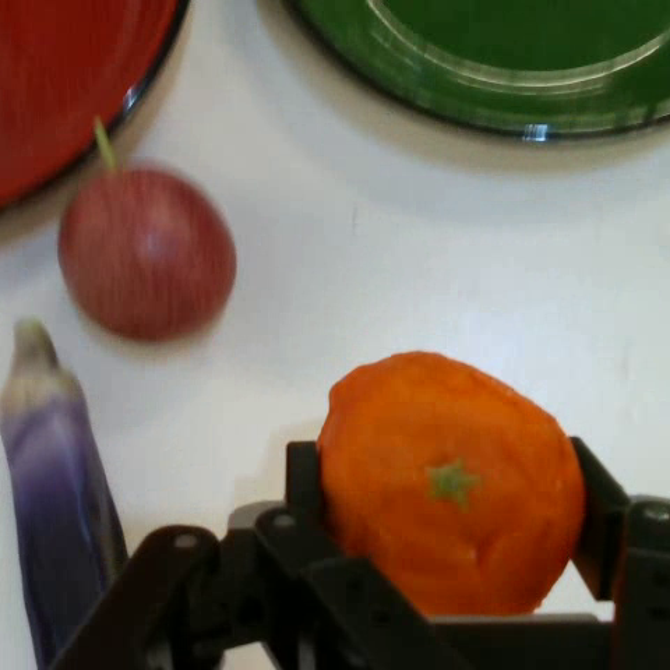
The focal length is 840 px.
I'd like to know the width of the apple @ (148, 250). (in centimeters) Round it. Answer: About 6 cm across.
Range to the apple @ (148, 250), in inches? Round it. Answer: 11 in.
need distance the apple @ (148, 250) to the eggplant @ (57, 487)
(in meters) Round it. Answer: approx 0.09 m
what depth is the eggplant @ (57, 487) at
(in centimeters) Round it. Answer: Estimated at 29 cm.
